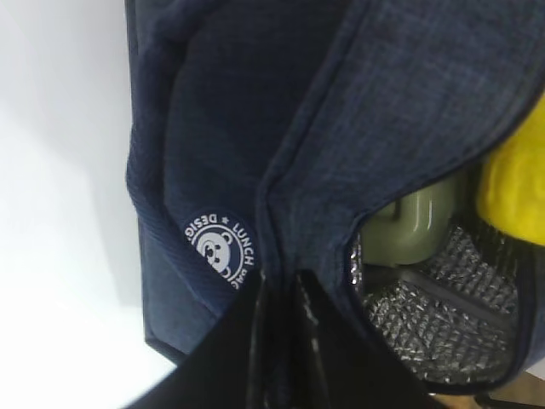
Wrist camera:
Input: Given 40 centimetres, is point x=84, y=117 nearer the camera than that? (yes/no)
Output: yes
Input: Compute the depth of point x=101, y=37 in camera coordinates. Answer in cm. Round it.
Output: Point x=101, y=37 sits 18 centimetres from the camera.
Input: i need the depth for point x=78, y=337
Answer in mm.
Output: Point x=78, y=337 lies at roughly 203 millimetres from the camera.
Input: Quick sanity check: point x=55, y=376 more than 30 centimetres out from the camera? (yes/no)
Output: no
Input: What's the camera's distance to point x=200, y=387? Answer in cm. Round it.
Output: The distance between the lens and point x=200, y=387 is 6 centimetres.
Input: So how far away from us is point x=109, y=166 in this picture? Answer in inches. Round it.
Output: Relative to the camera, point x=109, y=166 sits at a depth of 8 inches.
